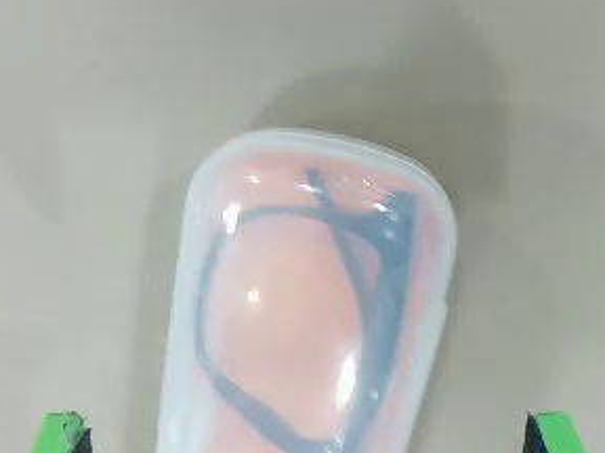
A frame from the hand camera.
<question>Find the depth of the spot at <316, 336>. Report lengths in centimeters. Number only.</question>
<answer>19.8</answer>
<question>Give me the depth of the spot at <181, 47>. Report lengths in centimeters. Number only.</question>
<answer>18.1</answer>
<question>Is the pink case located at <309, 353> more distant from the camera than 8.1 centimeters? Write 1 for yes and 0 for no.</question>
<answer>1</answer>
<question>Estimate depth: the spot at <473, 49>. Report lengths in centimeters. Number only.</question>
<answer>17.3</answer>
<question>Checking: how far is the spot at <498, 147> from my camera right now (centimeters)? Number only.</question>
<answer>17.9</answer>
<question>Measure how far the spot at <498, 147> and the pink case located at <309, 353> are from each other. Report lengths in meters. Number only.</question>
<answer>0.073</answer>
